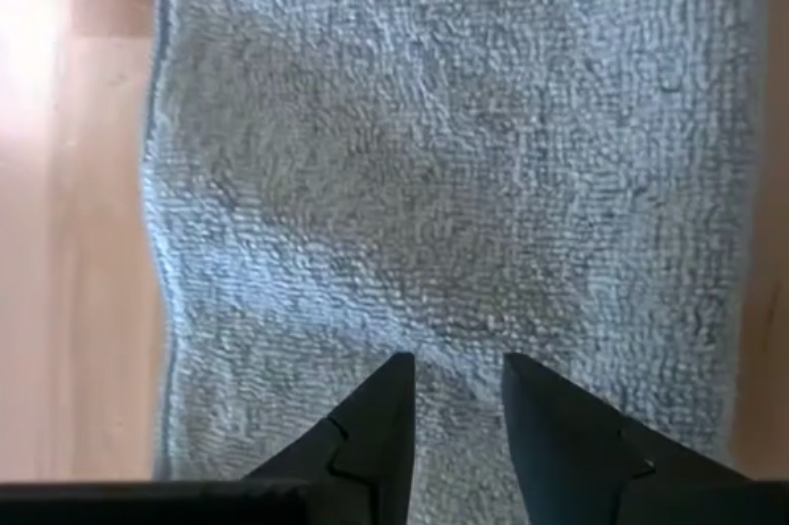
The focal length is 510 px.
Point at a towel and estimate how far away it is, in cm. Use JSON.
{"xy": [449, 173], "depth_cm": 12.9}
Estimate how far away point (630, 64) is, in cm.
11.7
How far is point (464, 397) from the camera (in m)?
0.13
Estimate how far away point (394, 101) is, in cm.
13.2
